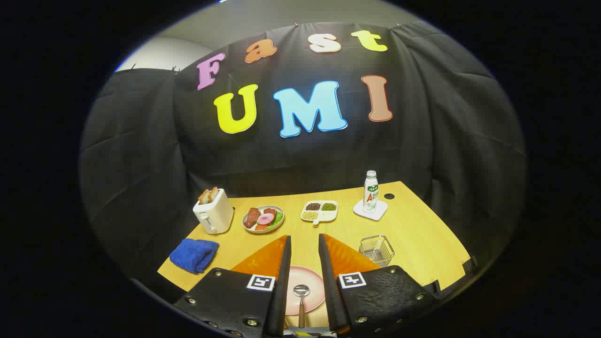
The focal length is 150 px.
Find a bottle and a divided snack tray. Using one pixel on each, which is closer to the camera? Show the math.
Bottle: pixel (370, 188), depth ≈ 56.2 cm
Divided snack tray: pixel (326, 215), depth ≈ 63.0 cm
Comparison: 56.2 < 63.0
Closer: bottle
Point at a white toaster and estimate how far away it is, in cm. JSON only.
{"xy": [213, 212], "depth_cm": 55.2}
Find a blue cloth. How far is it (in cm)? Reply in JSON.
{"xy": [193, 255], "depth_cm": 36.3}
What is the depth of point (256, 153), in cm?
87.7
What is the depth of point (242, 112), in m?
0.78
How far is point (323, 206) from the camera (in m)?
0.70
